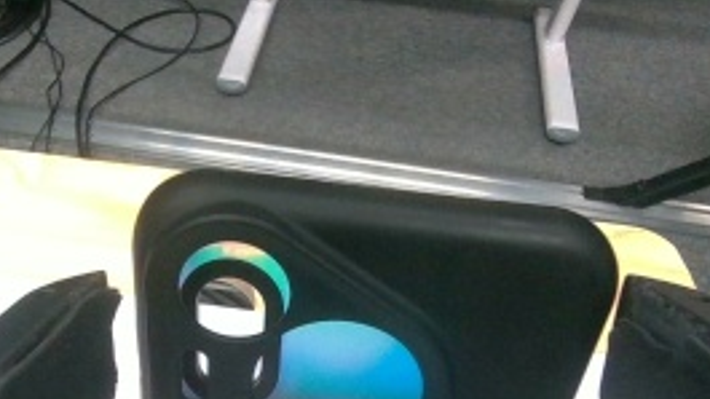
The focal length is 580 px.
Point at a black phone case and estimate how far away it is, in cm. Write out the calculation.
Position in the image: (376, 394)
Edge pixels: (143, 382), (580, 382)
Size in the image = 580 - 143 = 437 px
Real size ≈ 6.4 cm
Depth = focal length · real size / size in the image = 580 · 6.4 / 437 = 8.5 cm
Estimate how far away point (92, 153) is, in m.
1.200
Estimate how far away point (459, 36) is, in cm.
150.9
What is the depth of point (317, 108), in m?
1.318
